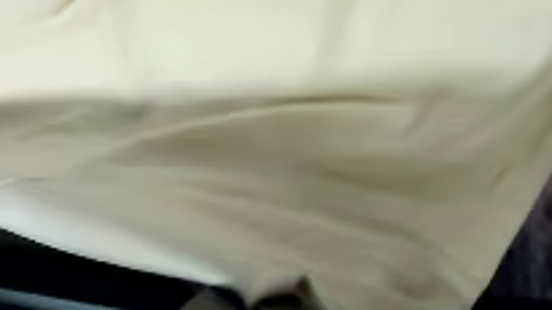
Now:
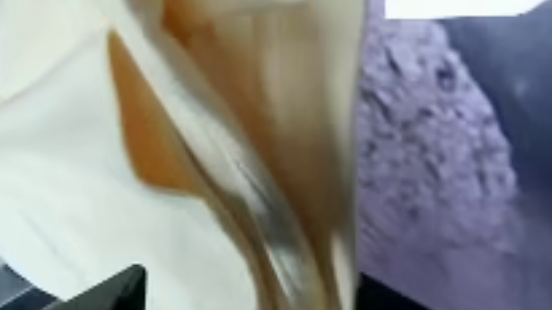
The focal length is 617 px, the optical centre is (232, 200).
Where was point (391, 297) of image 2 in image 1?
on the gripper
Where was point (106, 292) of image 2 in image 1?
on the gripper
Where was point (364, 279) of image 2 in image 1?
on the gripper
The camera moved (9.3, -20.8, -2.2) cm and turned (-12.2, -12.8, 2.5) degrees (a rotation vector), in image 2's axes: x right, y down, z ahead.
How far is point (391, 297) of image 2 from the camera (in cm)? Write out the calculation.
Same point in image 1: it moves with the camera, so can't triangulate
Depth: about 14.0 cm
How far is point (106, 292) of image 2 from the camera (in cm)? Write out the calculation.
Same point in image 1: it moves with the camera, so can't triangulate
Depth: about 14.3 cm
